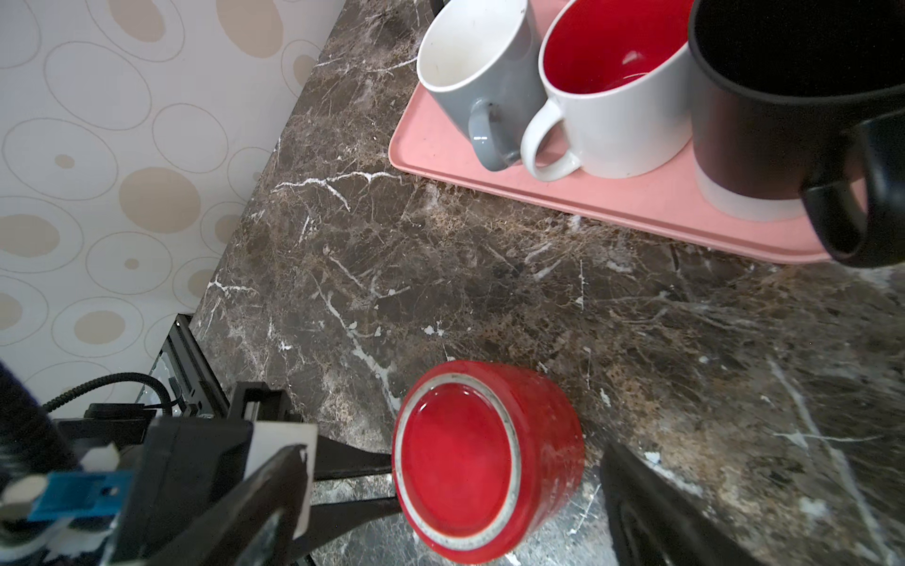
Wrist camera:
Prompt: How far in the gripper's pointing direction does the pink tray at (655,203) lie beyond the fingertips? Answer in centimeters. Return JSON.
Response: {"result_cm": 14.6}

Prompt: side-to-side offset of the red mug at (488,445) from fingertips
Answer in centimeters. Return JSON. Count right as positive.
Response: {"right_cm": 1.8}

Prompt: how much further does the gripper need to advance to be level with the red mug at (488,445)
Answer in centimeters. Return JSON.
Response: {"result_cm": 3.5}

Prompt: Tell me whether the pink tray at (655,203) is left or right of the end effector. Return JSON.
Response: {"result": "right"}

